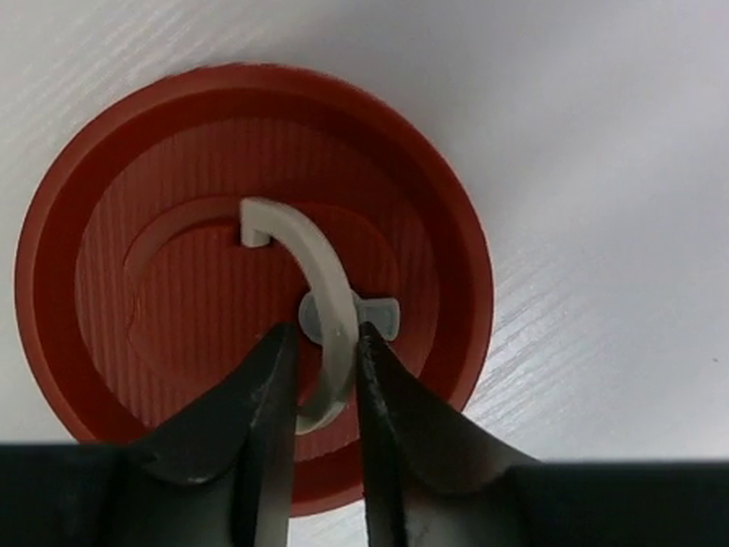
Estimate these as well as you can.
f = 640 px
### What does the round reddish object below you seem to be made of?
It seems to be made of plastic.

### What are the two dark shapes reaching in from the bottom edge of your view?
They look like the fingers of your gripper.

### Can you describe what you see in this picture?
A dark gripper reaches over a round reddish dish or lid with a curved, pale handle-like piece and a small grey piece in it, all on a pale surface.

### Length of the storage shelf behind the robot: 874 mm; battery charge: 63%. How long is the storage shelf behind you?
874 mm

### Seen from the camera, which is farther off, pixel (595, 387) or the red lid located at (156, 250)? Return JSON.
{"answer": "pixel (595, 387)"}

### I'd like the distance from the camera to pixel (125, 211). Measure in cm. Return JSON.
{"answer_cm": 14.7}

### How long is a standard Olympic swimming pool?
A standard Olympic swimming pool is 50 metres long.

